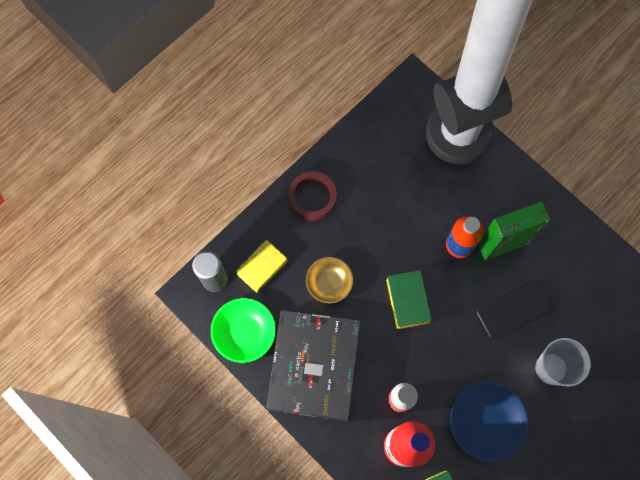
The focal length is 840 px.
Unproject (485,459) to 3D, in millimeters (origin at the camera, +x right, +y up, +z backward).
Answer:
(314, -416, -1592)

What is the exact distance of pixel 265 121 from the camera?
109.05 inches

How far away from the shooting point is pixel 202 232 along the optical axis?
267.2 cm

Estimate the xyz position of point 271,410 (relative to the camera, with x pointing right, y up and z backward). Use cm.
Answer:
(-9.4, -33.2, -163.6)

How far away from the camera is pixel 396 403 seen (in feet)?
5.143

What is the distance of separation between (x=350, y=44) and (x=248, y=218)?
127.7 centimetres

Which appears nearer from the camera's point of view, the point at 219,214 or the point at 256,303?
the point at 256,303

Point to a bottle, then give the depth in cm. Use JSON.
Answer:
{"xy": [409, 445], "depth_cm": 137.4}

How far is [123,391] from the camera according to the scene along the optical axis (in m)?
2.542

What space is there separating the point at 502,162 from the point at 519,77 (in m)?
1.128

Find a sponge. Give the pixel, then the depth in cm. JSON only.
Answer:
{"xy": [262, 266], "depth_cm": 169.2}

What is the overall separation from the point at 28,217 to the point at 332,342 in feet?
4.768

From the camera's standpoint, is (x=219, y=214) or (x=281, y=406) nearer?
(x=281, y=406)

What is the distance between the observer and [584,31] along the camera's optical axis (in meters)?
2.849

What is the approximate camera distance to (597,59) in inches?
111.08

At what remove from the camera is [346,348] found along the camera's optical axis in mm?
1626

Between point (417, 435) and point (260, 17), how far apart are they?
190.2cm

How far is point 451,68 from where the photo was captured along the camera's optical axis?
281.6cm

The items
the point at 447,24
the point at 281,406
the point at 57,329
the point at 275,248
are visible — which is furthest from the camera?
the point at 447,24
